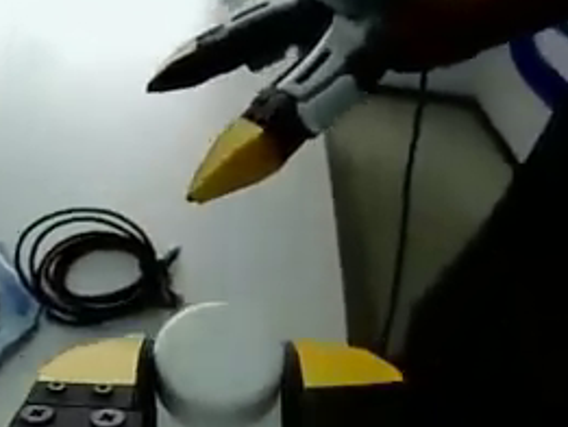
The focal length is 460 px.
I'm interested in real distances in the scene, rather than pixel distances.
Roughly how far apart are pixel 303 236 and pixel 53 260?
23.0 cm

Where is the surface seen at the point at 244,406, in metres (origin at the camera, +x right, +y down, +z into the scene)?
(-0.008, 0.043, 0.097)

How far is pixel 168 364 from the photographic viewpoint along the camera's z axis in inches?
3.97

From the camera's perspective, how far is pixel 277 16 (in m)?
0.298

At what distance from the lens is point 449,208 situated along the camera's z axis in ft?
6.047

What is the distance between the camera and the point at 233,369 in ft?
0.334

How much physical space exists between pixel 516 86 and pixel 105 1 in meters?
2.026

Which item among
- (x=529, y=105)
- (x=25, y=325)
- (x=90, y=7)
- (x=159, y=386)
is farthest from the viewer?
(x=529, y=105)

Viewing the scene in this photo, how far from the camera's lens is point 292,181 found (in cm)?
49.7

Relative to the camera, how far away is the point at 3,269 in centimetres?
34.3

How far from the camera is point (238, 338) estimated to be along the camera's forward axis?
0.108 m

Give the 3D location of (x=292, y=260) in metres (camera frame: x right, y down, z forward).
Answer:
(0.008, 0.042, 0.417)

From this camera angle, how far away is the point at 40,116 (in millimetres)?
539

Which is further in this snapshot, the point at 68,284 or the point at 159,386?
the point at 68,284

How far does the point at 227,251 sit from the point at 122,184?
0.141 metres

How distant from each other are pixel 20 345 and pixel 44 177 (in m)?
0.214

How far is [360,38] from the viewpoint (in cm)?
23.6

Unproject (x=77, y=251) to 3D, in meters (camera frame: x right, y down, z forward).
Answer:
(-0.183, 0.040, 0.387)

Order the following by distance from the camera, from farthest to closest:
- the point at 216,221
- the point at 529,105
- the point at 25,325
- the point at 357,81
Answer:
the point at 529,105 → the point at 216,221 → the point at 25,325 → the point at 357,81

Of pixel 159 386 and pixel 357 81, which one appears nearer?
pixel 159 386

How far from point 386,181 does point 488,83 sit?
101.3cm

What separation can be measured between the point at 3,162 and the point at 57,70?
0.246 m
